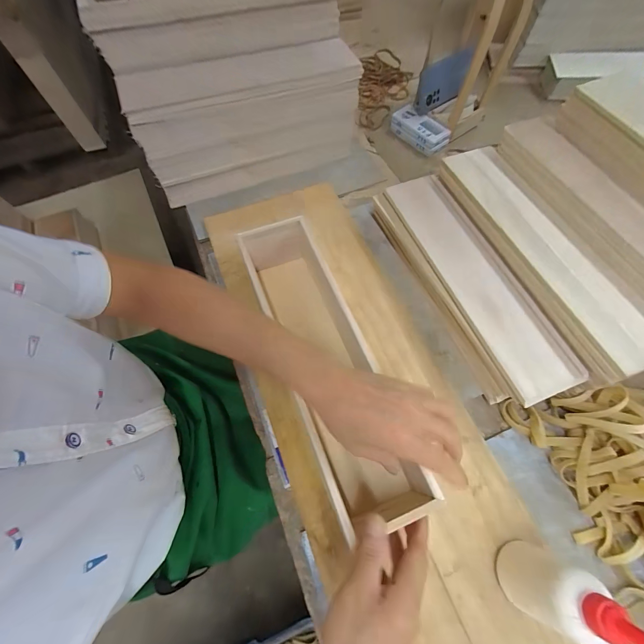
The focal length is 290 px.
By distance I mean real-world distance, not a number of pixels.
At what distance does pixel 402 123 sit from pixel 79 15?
56.9 cm

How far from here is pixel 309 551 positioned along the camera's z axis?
345 millimetres

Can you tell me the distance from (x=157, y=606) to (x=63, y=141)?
205.9 cm

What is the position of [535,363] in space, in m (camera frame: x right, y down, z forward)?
(0.272, 0.053, 0.373)

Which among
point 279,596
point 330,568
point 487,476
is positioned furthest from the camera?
point 279,596

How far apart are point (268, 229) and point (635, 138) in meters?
0.52

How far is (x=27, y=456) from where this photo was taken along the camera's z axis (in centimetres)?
18.6

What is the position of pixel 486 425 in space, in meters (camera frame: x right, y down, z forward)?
(0.234, 0.148, 0.417)

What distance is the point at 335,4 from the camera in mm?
478

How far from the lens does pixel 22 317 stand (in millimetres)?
215

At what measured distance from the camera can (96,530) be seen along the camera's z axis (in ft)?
0.69

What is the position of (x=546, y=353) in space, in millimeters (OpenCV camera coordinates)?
(286, 41, 372)

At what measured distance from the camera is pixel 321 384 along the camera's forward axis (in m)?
0.25

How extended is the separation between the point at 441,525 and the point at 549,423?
0.21 m

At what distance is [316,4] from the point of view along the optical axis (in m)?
0.47

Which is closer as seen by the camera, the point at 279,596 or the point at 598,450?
the point at 598,450

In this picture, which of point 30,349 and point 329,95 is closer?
point 30,349

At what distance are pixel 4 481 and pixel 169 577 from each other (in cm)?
28.1

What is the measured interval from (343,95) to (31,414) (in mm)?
599

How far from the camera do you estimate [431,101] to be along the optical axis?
627 mm

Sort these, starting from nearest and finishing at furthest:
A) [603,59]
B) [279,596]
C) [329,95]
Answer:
[329,95] → [603,59] → [279,596]

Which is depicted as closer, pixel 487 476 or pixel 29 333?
pixel 29 333

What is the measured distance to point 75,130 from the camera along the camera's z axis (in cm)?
145.8
